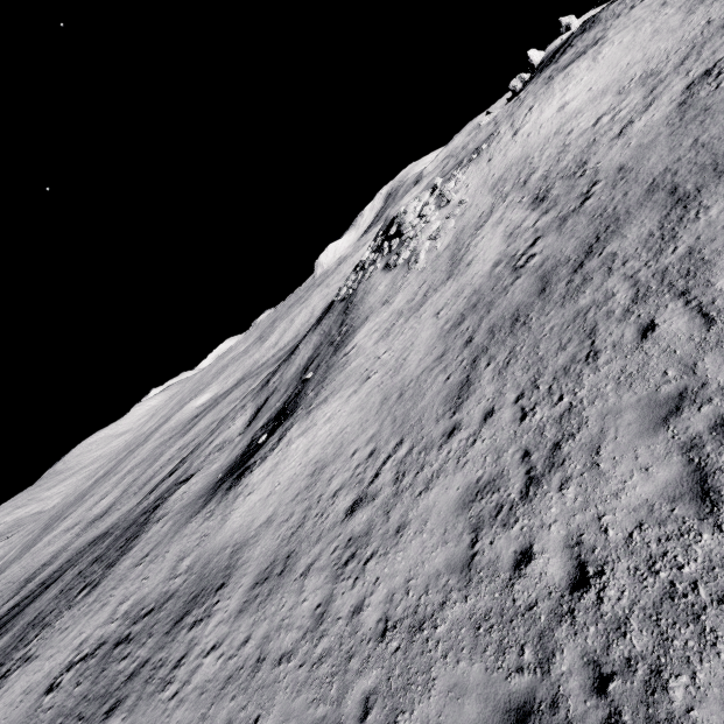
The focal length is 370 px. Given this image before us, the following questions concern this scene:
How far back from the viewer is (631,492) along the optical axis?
20.8 ft

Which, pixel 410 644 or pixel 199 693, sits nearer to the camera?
pixel 410 644

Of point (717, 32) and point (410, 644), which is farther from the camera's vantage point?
point (717, 32)

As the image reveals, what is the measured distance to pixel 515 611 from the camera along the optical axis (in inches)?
246

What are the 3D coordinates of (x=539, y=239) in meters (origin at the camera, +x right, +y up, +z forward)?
(7.18, 4.96, 15.20)

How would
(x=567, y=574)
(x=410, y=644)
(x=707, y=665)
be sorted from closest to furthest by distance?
(x=707, y=665) < (x=567, y=574) < (x=410, y=644)

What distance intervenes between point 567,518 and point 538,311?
7.08 m

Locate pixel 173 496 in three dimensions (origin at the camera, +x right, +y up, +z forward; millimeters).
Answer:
(-14213, -10081, 27907)

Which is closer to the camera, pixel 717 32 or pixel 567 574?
pixel 567 574

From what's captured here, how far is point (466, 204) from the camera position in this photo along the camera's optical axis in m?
23.9

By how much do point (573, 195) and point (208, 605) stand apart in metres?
21.1

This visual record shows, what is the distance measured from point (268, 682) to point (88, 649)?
536 inches

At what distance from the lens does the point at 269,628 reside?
32.8 ft

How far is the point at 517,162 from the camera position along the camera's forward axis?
72.5 feet

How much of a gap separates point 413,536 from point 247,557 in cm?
781

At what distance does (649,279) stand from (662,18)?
23.1 meters

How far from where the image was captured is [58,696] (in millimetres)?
14632

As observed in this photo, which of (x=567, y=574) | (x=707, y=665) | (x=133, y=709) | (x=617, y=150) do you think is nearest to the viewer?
(x=707, y=665)

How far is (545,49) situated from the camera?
68765 mm

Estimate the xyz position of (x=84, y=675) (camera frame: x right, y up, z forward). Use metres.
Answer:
(-11.03, -12.47, 14.65)

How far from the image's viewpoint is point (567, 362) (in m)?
9.60

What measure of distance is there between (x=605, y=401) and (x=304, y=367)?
81.5 ft

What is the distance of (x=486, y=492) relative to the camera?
849 cm
